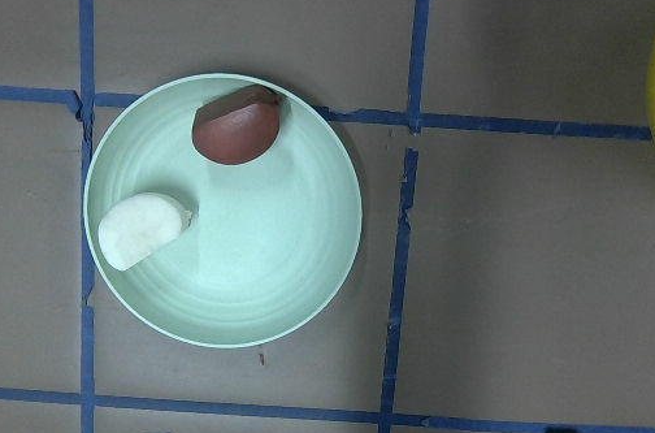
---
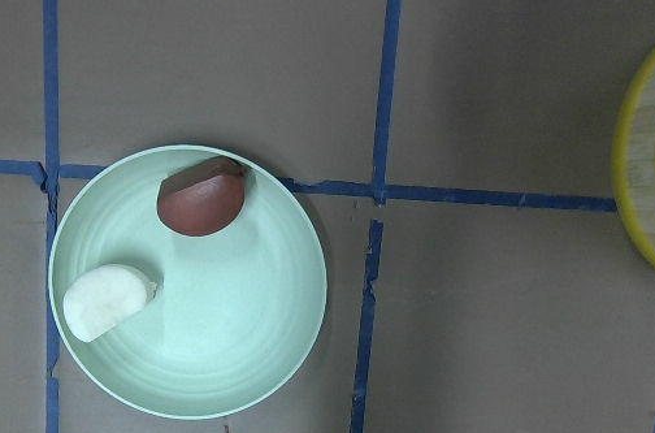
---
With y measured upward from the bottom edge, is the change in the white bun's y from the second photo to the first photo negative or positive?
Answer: positive
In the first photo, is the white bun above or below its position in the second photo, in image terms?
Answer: above
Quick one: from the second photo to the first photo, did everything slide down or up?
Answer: up
